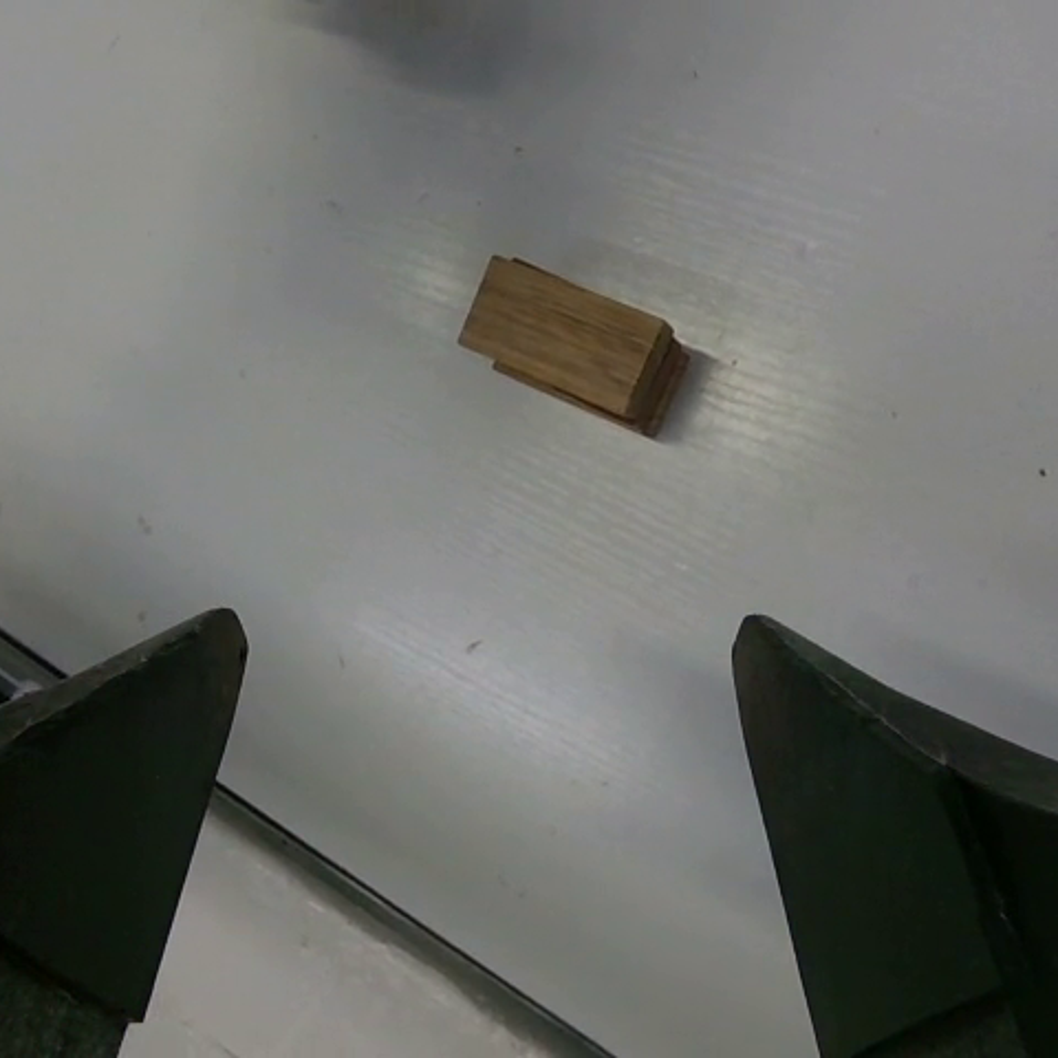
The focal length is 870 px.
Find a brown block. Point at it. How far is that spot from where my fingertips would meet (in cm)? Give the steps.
Where the fingertips would meet: pixel (483, 634), depth ~ 14.9 cm
Brown block: pixel (574, 342), depth ~ 25.6 cm
Forward = object depth - fingertip depth = 25.6 - 14.9 = 10.7 cm
Right of the fingertips ~ 2.3 cm
Down from the fingertips ~ -7.2 cm
Total distance = sqrt(forward**2 + right**2 + down**2) = sqrt(10.7**2 + 2.3**2 + (-7.2)**2) = 13.1 cm
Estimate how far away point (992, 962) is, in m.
0.068
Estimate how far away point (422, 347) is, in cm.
32.5
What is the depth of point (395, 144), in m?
0.328
